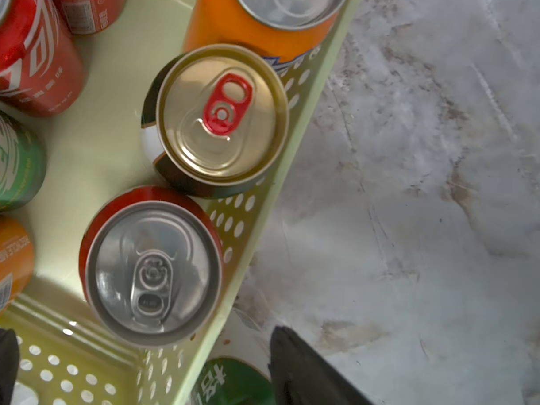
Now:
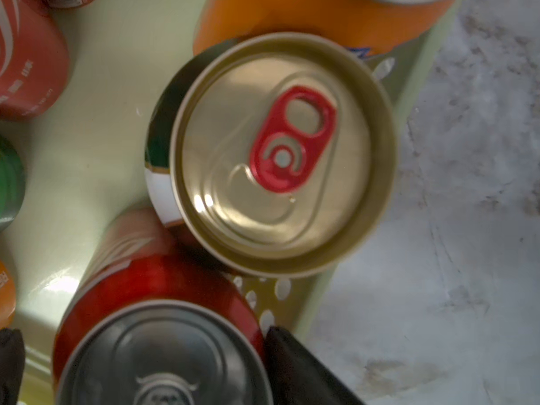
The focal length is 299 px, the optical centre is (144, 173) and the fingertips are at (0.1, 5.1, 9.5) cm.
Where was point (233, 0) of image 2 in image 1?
[200, 27]
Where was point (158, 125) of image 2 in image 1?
[148, 102]
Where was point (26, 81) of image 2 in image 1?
[56, 82]
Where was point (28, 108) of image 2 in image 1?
[53, 105]
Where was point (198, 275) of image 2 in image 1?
[175, 194]
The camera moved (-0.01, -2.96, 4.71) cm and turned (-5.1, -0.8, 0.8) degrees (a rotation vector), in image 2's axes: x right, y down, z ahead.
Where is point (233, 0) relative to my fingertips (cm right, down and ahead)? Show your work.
Same point in image 1: (200, 27)
Lens distortion: small
With the camera's turn undone = (200, 27) rotated by (5.1, 0.8, -0.8) degrees = (205, -9)
Disparity in x = 205 − 233 = -28 px
Pixels from centre = 205 − 144 = 61 px
Depth = (focal length × move right − pixels from centre × move ahead) ÷ disparity = (299 × (-0.01) − 61 × 4.71) ÷ (-28) = (-2.99 − 287.31) ÷ (-28) = -290.3 ÷ (-28) = 10.4 cm
Right of the camera ≈ 3.1 cm
Down from the camera ≈ -5.6 cm
From the fingertips = (right, down, depth) − fingertips = (3.1, -5.6, 10.4) − (0.1, 5.1, 9.5) = (3.0, -10.7, 0.9) cm
Would the fingertips close on that exact spot? no
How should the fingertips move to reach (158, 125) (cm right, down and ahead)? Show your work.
Same point in image 1: (148, 102)
Lens distortion: small, but non-square pixels can throw off triangulation
Depth ≈ 8.0 cm
Right of the camera = (x − centre x) × depth ÷ focal length = (158 − 144) × 8.0 ÷ 299 = 0.4 cm
Down from the camera = (y − centre y) × depth ÷ focal length = (125 − 173) × 8.0 ÷ 299 = -1.3 cm
From the fingertips = (right, down, depth) − fingertips = (0.4, -1.3, 8.0) − (0.1, 5.1, 9.5) = (0.3, -6.4, -1.5) cm
Would the fingertips close on that exact spot? no
